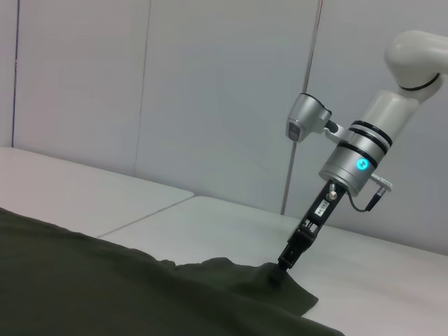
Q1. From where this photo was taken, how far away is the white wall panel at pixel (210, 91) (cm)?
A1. The depth is 88.3 centimetres.

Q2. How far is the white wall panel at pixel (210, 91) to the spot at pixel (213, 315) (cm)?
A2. Just about 54.0 centimetres.

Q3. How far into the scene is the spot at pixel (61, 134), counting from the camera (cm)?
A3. It's roughly 105.5 centimetres from the lens.

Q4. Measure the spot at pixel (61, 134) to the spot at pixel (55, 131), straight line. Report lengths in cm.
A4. 2.0 centimetres or so.

